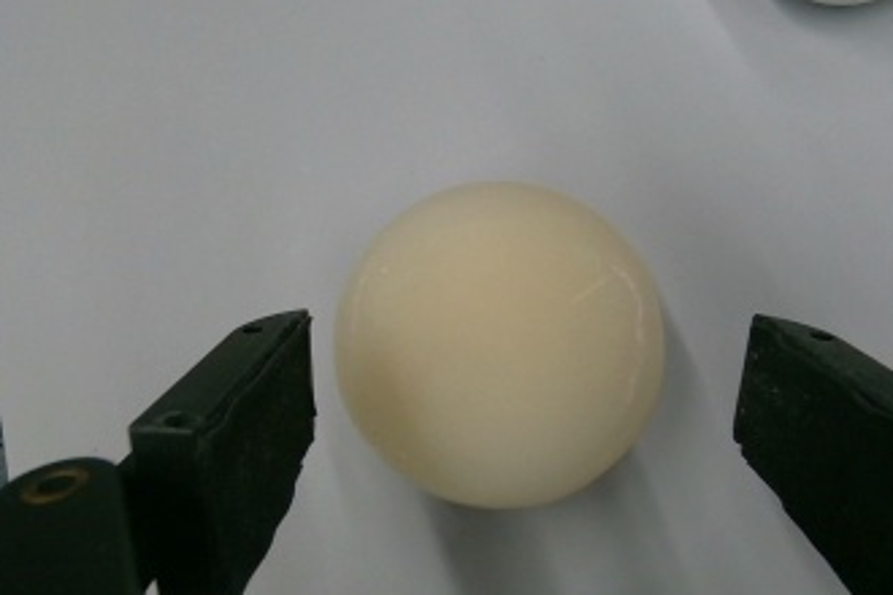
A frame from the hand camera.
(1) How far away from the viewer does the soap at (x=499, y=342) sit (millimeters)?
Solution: 111 millimeters
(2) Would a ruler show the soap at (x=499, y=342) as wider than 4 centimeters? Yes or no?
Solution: yes
